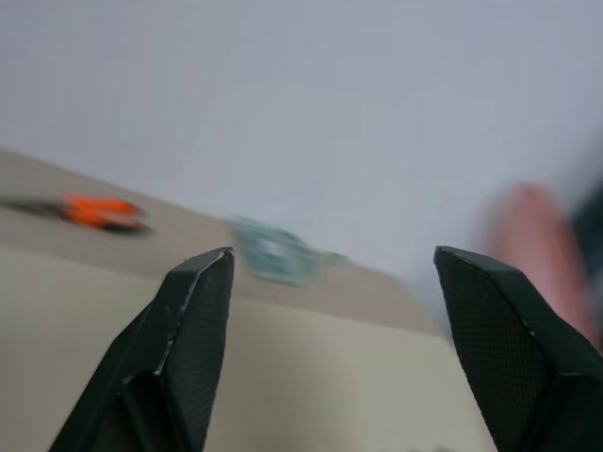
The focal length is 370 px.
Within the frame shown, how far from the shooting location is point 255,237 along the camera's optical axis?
614 mm

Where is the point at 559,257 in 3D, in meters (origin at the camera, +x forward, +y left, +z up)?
(0.802, -0.562, -0.065)

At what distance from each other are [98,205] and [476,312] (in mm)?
460

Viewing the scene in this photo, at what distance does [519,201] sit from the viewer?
85.7 cm

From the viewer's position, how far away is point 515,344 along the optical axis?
0.066 m

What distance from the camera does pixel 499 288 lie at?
72mm

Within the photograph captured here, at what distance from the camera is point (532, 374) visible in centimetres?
6.2

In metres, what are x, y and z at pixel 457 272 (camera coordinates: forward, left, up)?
(0.090, -0.038, -0.011)

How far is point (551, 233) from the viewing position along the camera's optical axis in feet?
2.699

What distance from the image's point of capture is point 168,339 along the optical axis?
0.061 metres

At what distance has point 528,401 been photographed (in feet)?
0.207

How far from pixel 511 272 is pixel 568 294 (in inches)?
34.60

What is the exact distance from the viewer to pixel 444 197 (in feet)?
2.761

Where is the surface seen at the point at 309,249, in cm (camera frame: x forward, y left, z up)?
(69.1, -1.5, -4.0)

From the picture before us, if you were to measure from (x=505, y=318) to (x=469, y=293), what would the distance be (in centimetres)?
1.5

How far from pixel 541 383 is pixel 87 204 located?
0.477m

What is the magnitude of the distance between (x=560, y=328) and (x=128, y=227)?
1.594ft

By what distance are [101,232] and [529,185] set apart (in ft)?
2.906
